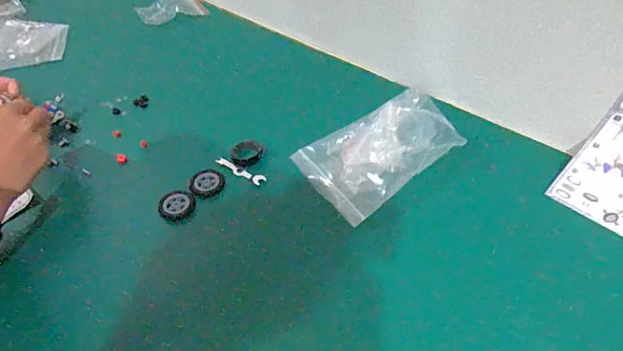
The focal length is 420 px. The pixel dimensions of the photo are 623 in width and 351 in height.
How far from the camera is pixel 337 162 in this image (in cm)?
45.9

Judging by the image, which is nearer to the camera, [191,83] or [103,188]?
[103,188]

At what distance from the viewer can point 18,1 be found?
0.764m

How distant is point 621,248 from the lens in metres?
0.403

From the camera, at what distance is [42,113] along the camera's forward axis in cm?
42.8

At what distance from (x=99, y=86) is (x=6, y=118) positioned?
0.205m

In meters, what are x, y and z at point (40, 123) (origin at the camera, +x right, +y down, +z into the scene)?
(-0.278, -0.053, 0.420)

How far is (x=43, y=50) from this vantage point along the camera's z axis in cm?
65.2

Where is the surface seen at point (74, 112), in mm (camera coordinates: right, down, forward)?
(-309, -82, 536)

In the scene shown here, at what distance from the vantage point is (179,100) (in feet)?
2.024

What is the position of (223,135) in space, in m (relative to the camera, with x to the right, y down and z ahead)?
(-0.134, -0.060, 0.635)

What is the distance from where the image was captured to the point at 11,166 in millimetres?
398

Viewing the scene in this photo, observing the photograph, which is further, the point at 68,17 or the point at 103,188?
the point at 68,17

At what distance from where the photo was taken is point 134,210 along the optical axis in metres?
0.534

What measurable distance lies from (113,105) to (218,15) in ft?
0.945

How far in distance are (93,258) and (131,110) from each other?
0.200 m

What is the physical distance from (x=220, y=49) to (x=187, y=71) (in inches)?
3.25

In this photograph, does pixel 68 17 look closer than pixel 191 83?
No

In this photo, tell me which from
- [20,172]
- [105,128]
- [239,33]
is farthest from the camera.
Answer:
[239,33]

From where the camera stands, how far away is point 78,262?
1.516 ft

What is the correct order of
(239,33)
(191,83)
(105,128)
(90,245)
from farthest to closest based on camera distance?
(239,33)
(191,83)
(105,128)
(90,245)

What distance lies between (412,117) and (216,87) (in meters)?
0.350

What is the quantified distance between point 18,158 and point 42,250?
0.332ft
